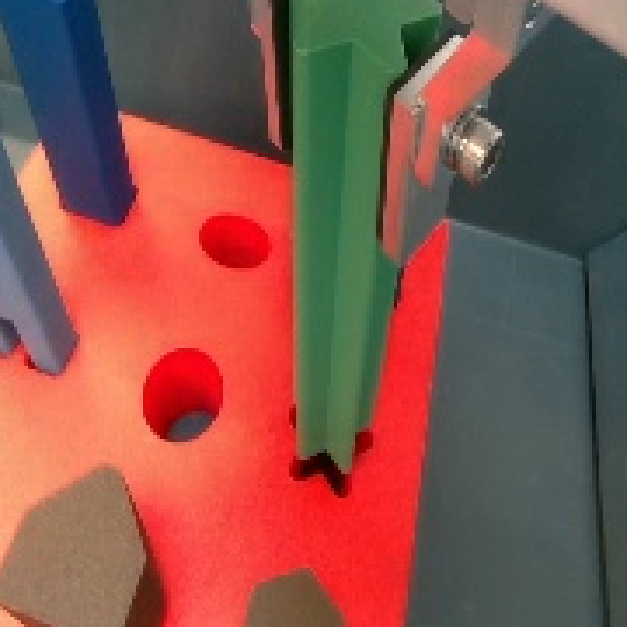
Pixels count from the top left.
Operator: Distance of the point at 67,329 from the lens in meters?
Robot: That's 0.241 meters.
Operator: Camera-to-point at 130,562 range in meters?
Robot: Looks like 0.167 meters.
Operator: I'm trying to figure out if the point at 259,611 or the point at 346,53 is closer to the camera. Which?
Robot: Should be the point at 346,53.
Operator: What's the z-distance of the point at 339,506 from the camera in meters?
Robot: Looks like 0.230 meters.
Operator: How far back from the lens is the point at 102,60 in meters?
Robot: It's 0.232 meters away.
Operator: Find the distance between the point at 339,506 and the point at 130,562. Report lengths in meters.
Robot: I'd say 0.091 meters.
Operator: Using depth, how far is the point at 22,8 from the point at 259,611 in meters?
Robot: Estimated: 0.186 meters.
